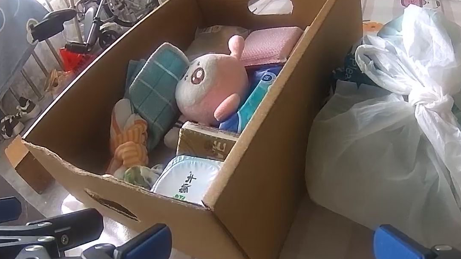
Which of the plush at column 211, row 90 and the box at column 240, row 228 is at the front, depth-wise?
Closer: the box

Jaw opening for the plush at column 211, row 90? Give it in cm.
About 8.8 centimetres across.

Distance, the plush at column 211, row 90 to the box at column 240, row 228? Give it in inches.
About 7.2 inches apart.

